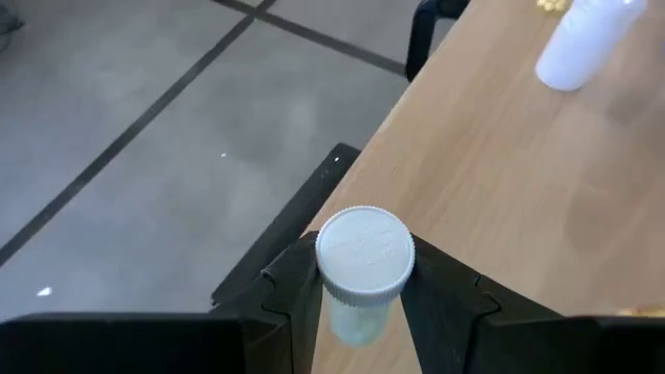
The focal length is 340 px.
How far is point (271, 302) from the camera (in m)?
0.062
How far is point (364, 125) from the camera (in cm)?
138.7
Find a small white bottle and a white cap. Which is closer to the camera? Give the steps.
Small white bottle: pixel (596, 21), depth ≈ 18.0 cm
White cap: pixel (366, 252), depth ≈ 8.8 cm
Depths: 8.8 < 18.0
Answer: white cap
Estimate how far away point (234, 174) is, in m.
1.361
